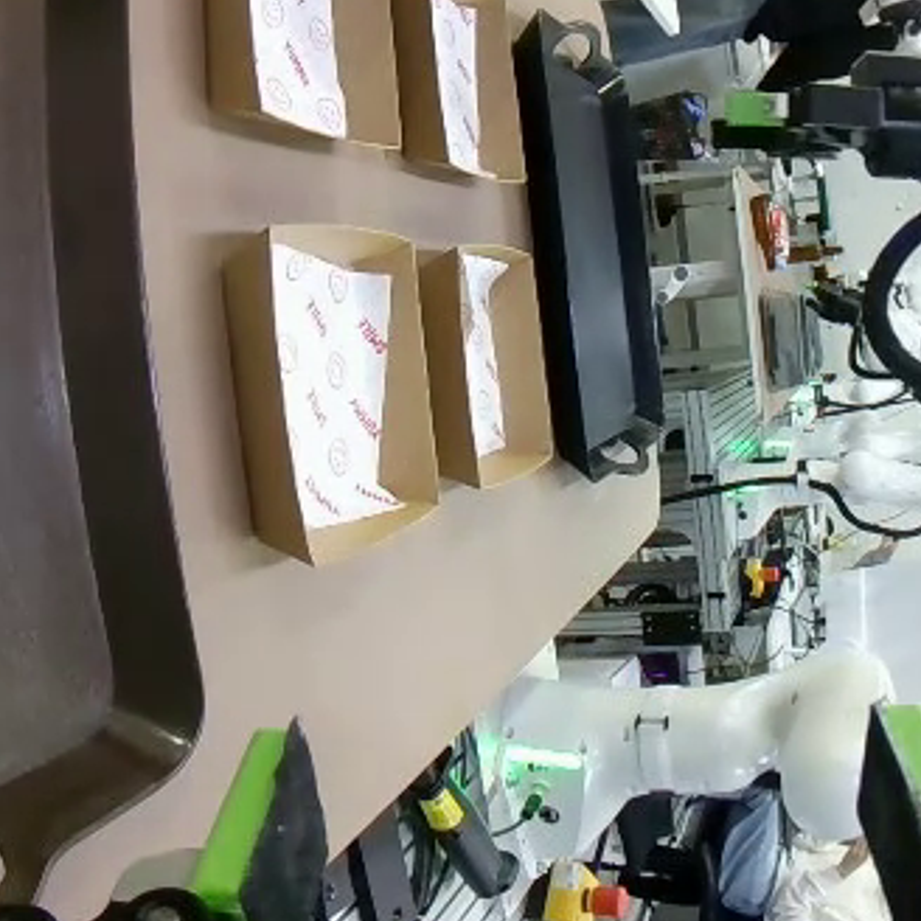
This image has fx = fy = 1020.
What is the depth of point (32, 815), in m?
0.266
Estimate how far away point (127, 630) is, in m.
0.328
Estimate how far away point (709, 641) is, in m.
2.610
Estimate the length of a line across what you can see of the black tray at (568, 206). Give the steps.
True size: about 41.6 cm
Edges: (567, 27), (614, 473)
Apparent size = sqrt((614 - 567)^2 + (473 - 27)^2) = 448 px
